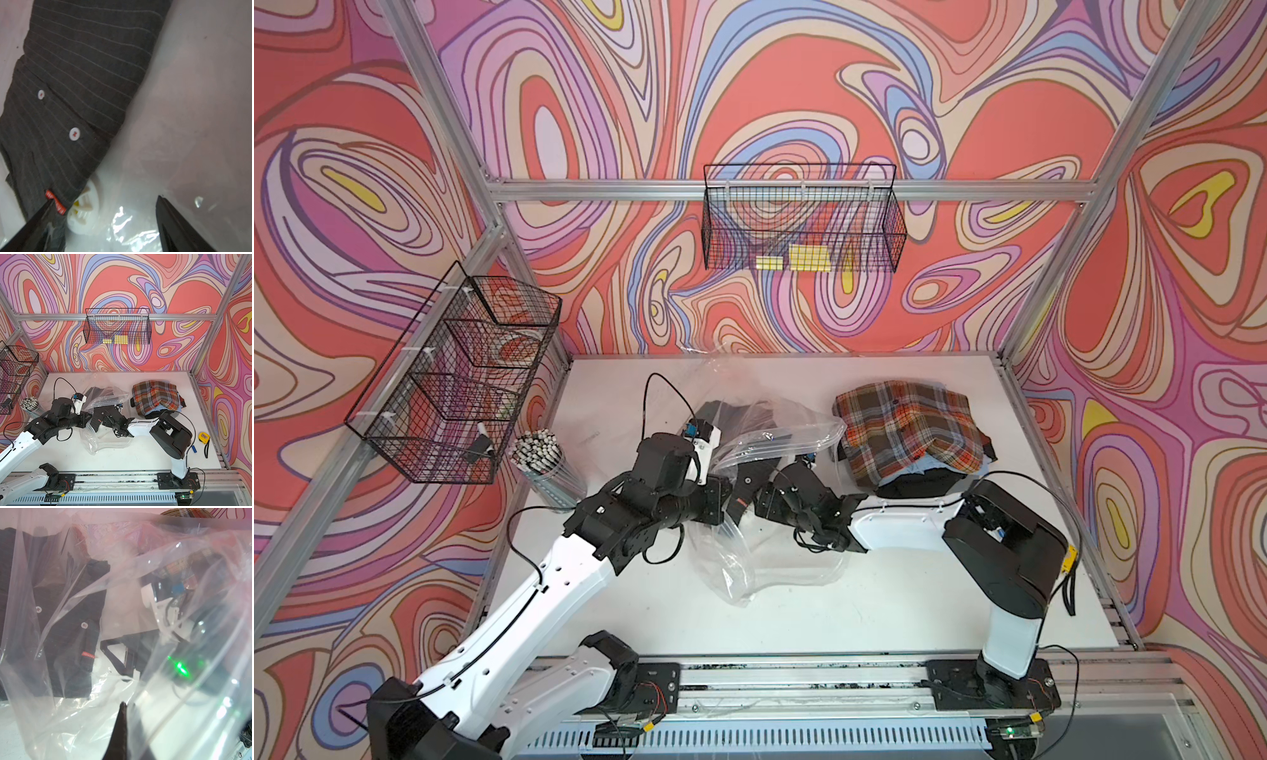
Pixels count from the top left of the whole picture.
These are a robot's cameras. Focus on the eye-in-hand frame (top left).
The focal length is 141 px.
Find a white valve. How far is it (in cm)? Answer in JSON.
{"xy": [82, 209], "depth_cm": 14.3}
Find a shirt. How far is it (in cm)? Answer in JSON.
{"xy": [79, 86], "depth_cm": 14.9}
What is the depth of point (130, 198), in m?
0.122
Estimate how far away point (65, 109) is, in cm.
15.6
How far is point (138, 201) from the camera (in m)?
0.118
